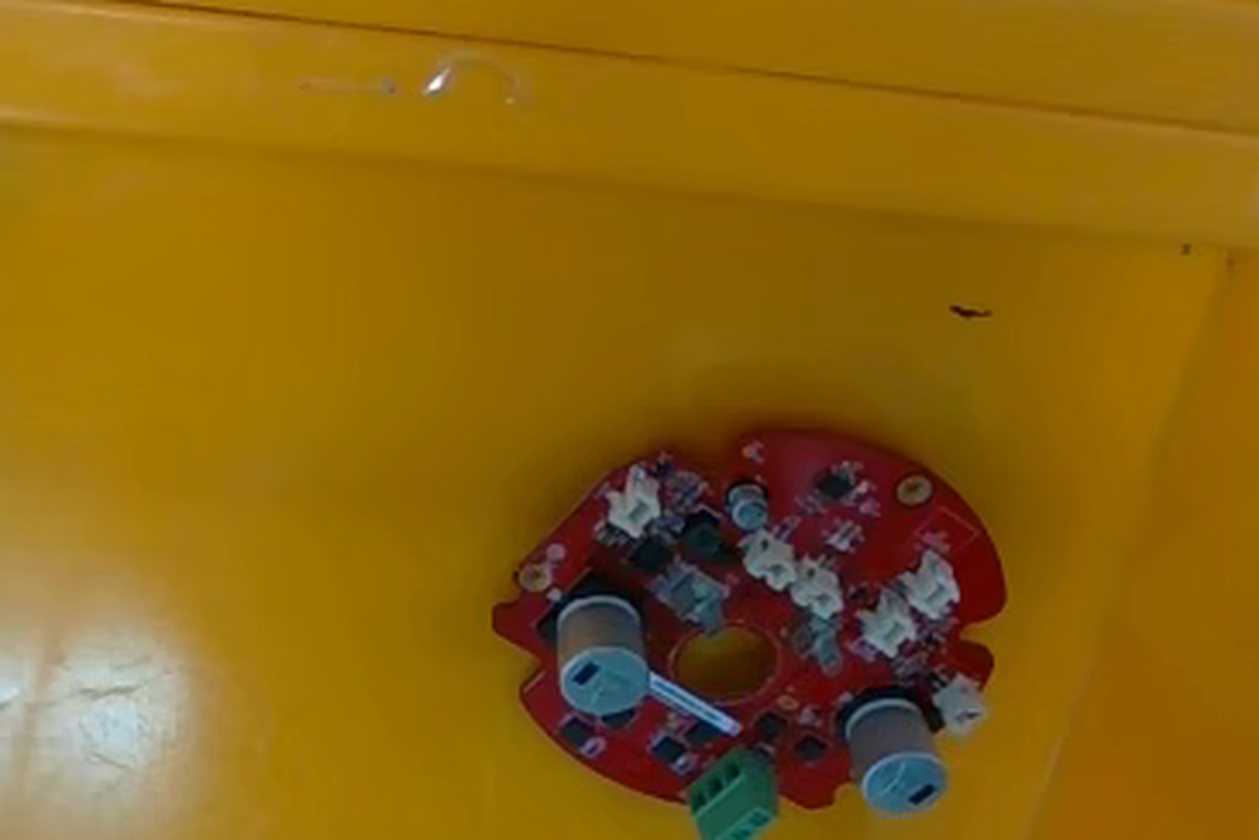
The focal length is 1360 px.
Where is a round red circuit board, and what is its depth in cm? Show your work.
Position in the image: (841, 569)
Edges: (515, 599), (961, 630)
Size in pixels = sqrt((961 - 515)^2 + (630 - 599)^2) = 447 px
Physical size: about 8.4 cm
Distance = focal length * physical size / size in pixels = 1360 * 8.4 / 447 = 25.6 cm
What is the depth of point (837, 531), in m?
0.242
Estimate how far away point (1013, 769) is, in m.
0.283
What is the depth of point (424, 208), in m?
0.229
